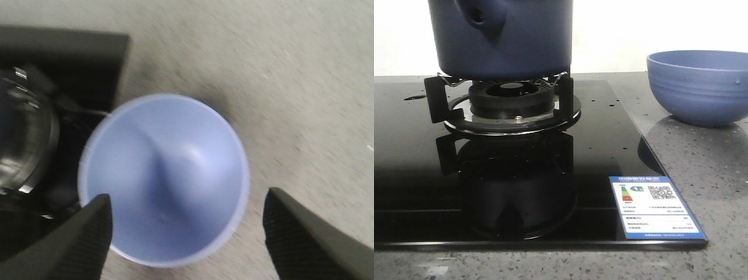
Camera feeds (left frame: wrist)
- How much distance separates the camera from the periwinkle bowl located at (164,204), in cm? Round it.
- 30 cm
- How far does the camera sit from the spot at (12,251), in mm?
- 311 mm
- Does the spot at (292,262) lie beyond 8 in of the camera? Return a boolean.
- False
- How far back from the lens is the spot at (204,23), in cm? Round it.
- 38 cm
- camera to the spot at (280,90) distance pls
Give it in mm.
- 338 mm
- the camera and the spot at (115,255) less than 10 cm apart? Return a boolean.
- False
